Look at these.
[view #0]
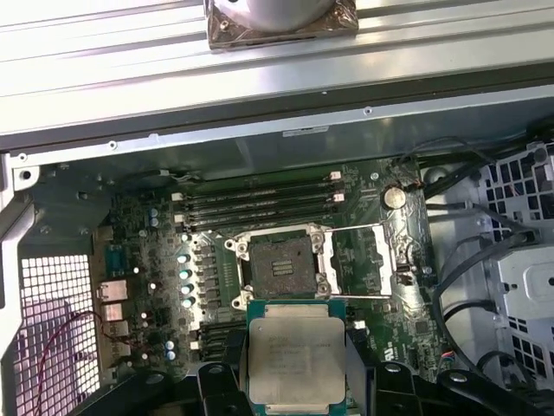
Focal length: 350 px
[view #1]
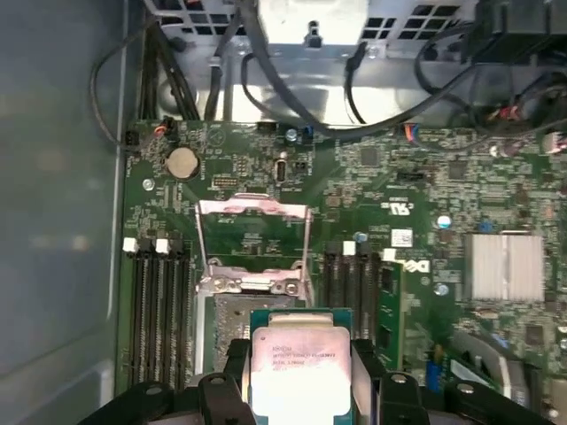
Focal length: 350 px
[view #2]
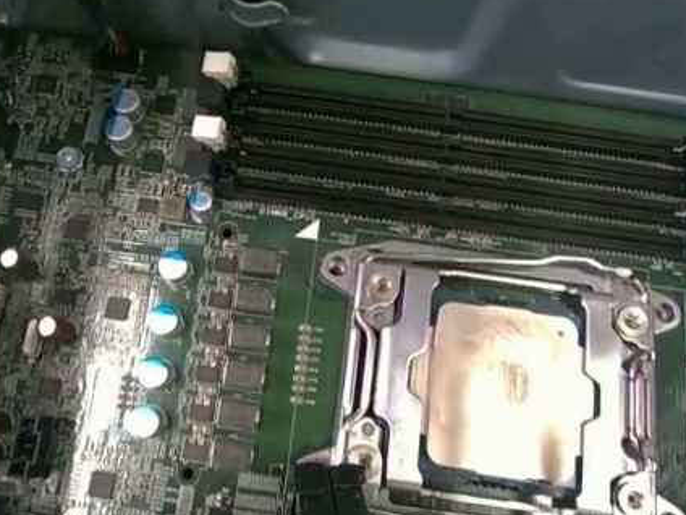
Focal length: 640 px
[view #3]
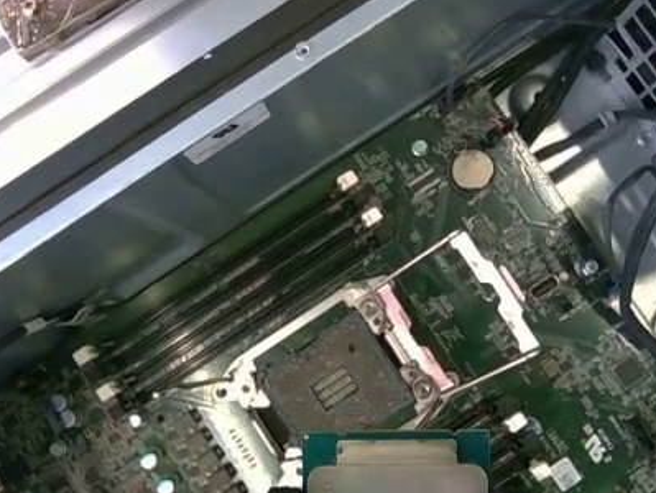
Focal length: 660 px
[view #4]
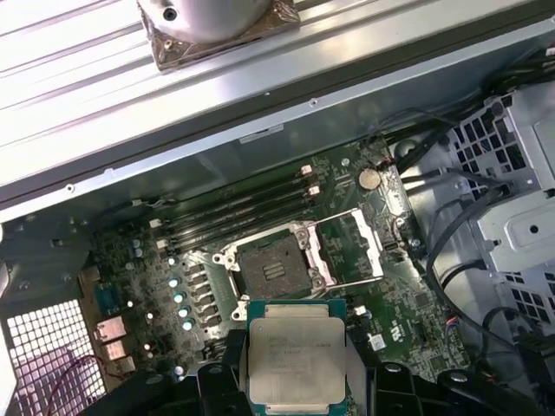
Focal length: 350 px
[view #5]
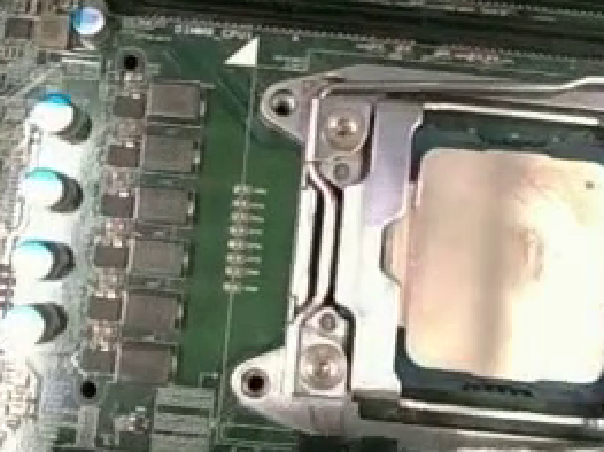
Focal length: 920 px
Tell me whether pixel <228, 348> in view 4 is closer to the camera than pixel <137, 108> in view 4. yes
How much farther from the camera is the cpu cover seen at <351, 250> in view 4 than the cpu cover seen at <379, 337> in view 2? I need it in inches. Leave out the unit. 5.8
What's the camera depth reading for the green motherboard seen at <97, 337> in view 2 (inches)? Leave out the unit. 6.7
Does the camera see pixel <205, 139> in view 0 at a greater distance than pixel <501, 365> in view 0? no
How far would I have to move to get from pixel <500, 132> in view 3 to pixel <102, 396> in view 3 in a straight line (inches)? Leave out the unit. 8.7
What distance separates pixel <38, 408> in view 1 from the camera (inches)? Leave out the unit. 6.4
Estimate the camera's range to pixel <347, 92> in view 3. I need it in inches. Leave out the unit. 9.5
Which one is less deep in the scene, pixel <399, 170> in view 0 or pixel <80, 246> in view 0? pixel <80, 246> in view 0
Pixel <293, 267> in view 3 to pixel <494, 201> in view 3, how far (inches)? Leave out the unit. 4.0
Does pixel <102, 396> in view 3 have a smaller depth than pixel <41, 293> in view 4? no
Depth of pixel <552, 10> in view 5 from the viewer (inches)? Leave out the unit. 7.4
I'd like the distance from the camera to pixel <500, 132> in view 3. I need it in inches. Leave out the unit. 12.0
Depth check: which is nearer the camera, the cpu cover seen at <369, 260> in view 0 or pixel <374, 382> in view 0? pixel <374, 382> in view 0
